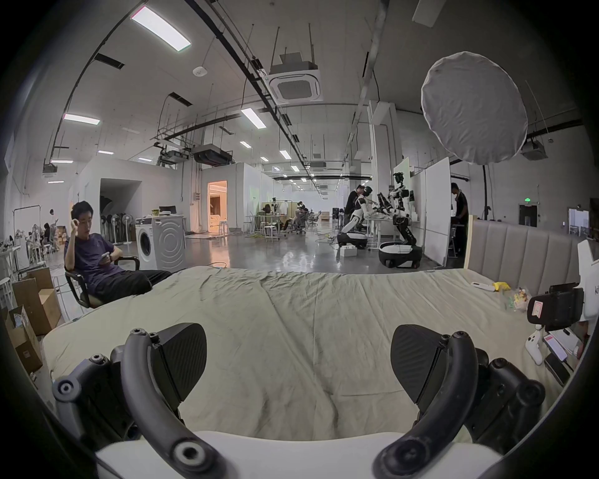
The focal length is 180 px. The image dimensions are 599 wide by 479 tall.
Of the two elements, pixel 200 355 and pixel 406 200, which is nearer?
pixel 200 355

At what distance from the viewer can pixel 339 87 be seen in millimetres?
4139

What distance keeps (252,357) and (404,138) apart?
7.76 meters

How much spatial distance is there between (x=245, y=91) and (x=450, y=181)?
5166 millimetres

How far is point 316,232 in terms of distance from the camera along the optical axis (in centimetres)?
663.0

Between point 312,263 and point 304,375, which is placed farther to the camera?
point 312,263

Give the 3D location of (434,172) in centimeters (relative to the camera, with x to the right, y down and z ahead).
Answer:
(241.0, -121.2, 242.6)

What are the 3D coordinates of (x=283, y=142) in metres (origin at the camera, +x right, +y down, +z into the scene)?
(-0.706, -4.146, 6.818)

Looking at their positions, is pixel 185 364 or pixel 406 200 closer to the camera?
pixel 185 364

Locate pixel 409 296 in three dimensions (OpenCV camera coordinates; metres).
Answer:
(0.494, 0.252, 0.676)

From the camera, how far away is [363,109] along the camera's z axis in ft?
16.99

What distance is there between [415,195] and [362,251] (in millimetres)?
1831

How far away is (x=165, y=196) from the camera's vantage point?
5768 mm

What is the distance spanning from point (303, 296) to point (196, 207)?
7.68m

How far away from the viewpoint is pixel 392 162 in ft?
17.09

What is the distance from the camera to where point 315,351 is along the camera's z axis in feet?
1.33

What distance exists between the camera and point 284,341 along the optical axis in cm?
44.8

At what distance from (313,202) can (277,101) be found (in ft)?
15.36

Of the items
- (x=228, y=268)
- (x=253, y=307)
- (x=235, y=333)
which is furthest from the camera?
(x=228, y=268)

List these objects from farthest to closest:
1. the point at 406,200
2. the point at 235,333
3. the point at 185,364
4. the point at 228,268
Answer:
the point at 406,200 → the point at 228,268 → the point at 235,333 → the point at 185,364

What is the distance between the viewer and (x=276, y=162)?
778.4 centimetres

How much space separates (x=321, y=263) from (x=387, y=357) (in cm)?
275.1

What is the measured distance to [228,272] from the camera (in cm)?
103.5
